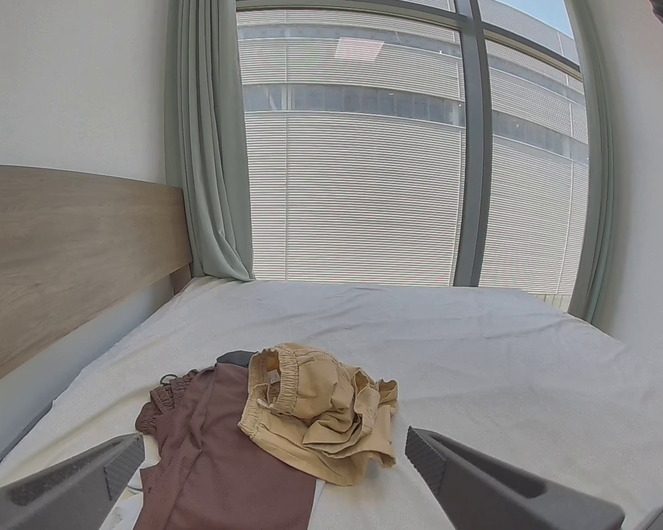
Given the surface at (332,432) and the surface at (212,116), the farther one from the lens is the surface at (212,116).
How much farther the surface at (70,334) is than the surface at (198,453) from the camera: 18.2 cm.
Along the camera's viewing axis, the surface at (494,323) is 105.5 cm out.
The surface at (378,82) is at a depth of 148.6 cm.
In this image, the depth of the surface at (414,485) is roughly 34.8 cm.
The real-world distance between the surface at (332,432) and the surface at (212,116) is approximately 138.1 cm.
